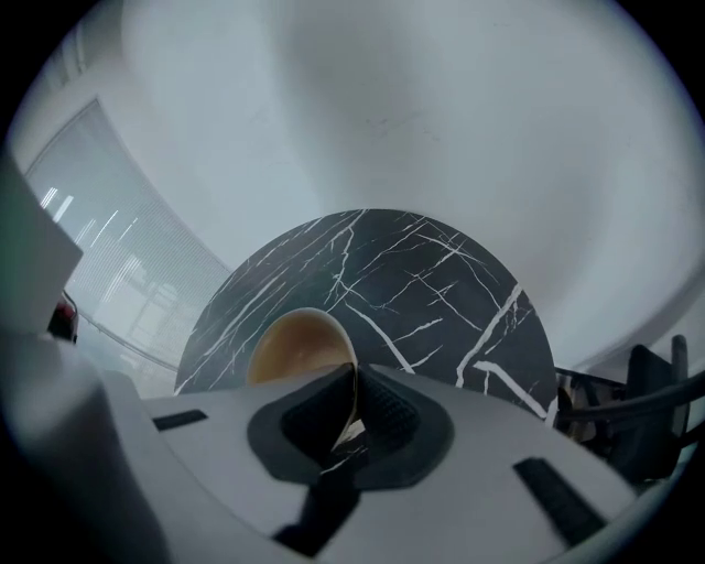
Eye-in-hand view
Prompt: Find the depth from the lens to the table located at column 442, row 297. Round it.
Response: Approximately 0.20 meters.

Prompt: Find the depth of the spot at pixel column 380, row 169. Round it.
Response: Approximately 0.30 meters.

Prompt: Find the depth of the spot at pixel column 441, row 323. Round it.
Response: Approximately 0.18 meters.

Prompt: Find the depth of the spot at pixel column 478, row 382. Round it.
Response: Approximately 0.13 meters.

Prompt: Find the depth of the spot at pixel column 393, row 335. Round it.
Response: Approximately 0.20 meters.

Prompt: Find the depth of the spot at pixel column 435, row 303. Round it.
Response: Approximately 0.20 meters.

